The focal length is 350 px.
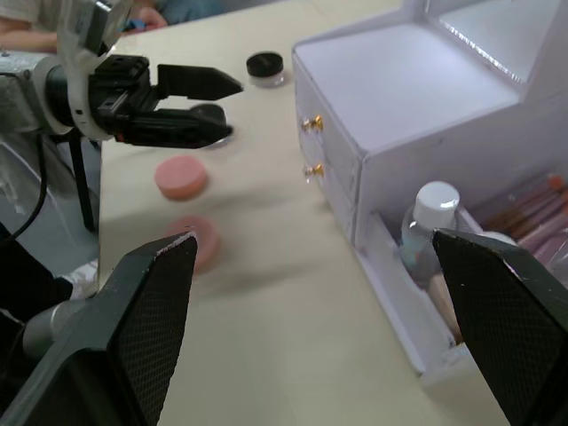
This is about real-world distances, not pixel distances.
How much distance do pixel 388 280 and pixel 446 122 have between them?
117 millimetres

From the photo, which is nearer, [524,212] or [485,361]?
[485,361]

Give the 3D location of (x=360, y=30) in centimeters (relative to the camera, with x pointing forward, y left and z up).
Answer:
(32.1, -7.0, 16.6)

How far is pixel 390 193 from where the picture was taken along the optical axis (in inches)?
9.92

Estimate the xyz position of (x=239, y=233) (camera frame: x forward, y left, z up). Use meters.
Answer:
(0.340, 0.045, -0.023)

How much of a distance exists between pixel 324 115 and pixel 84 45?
6.84 inches

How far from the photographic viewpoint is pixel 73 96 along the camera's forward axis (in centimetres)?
24.0

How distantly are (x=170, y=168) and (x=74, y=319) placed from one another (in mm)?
344

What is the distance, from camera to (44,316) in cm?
42.3

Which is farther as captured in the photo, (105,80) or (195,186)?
(195,186)

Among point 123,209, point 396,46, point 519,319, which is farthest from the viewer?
point 123,209

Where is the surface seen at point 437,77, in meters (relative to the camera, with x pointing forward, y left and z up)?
(0.262, -0.115, 0.100)

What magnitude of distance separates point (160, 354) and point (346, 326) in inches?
8.82

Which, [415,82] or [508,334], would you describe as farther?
[415,82]

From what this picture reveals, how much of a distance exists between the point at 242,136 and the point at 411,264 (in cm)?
27.5

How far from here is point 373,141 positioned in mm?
225

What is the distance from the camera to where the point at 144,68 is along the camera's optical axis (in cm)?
27.5

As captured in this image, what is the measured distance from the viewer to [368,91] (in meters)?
0.261

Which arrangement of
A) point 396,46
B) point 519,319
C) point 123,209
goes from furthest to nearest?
point 123,209
point 396,46
point 519,319

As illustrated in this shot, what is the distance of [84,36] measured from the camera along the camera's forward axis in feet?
0.737

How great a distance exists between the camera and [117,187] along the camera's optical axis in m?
0.396

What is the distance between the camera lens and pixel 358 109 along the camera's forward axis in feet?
0.817

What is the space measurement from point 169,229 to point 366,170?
0.648 ft
